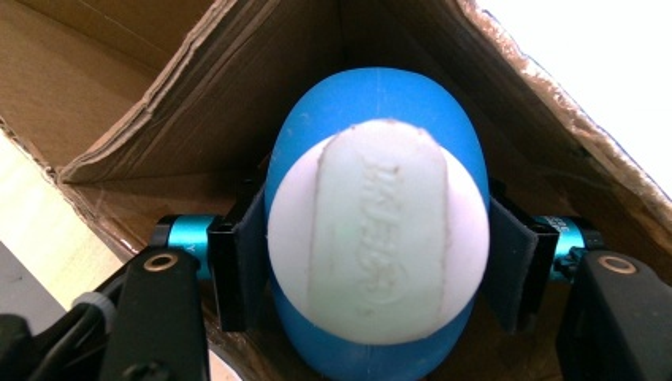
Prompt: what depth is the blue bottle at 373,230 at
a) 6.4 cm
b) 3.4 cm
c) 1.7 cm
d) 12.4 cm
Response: a

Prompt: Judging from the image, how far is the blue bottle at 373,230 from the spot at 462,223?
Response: 1.7 cm

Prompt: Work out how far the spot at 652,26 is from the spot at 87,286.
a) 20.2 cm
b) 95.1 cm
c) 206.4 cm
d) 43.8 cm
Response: d

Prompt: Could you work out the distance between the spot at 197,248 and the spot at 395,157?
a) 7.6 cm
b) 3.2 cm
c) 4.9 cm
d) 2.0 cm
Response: c

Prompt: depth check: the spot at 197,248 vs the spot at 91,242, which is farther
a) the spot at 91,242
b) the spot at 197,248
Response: a

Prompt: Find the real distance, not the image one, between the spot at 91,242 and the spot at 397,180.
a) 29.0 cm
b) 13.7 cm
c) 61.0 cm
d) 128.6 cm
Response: a

